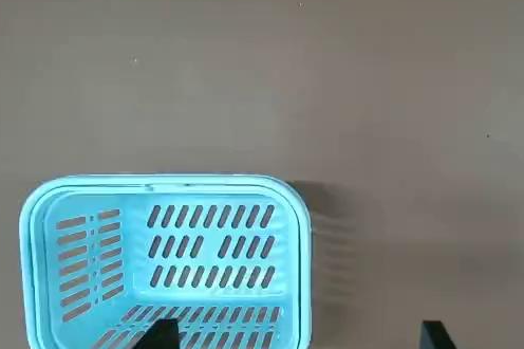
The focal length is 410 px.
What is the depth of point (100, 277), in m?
0.565
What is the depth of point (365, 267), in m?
0.630
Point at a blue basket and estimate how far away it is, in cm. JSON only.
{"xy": [124, 252], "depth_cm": 61.6}
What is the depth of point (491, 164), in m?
0.612
